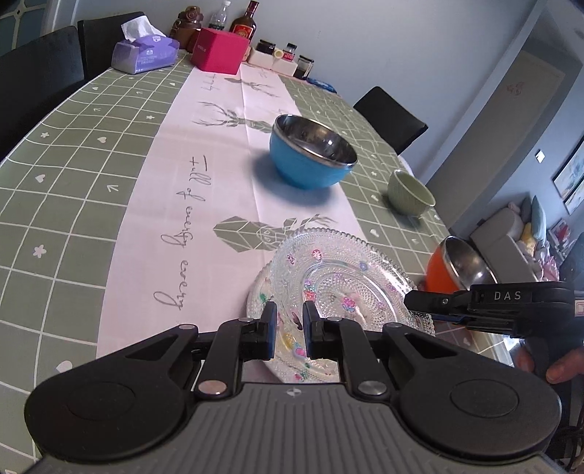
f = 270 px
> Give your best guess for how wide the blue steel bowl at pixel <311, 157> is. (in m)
0.110 m
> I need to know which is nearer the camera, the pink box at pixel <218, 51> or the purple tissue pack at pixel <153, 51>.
the purple tissue pack
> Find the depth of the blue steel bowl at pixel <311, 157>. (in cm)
31.3 cm
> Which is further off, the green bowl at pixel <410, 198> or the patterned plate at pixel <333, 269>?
the green bowl
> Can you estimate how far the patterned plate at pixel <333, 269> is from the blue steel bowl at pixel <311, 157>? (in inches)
6.3 in
